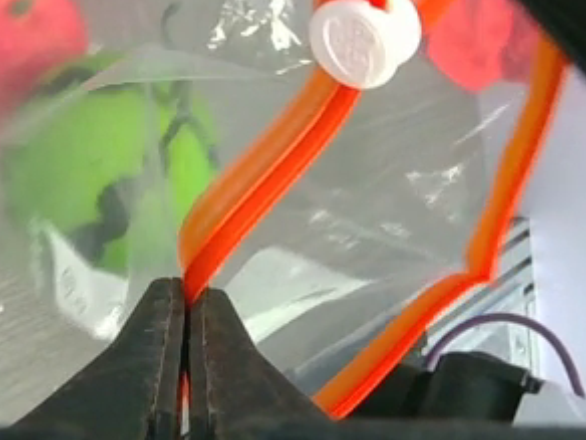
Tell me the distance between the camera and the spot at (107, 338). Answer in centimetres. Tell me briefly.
The spot at (107, 338) sits about 45.7 cm away.

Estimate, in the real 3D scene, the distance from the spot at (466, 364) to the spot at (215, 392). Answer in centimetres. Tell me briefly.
48.2 cm

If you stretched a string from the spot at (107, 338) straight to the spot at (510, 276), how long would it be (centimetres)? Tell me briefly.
They're about 50.2 cm apart.

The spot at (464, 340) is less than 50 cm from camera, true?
No

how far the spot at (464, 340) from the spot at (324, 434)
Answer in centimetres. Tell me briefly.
I'd say 75.7 cm.

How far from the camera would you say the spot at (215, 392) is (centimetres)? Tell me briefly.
9.1 cm from the camera.

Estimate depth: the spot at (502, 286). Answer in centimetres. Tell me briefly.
Maybe 82.6 cm.

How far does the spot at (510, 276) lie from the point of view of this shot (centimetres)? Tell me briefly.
83.6 cm from the camera.

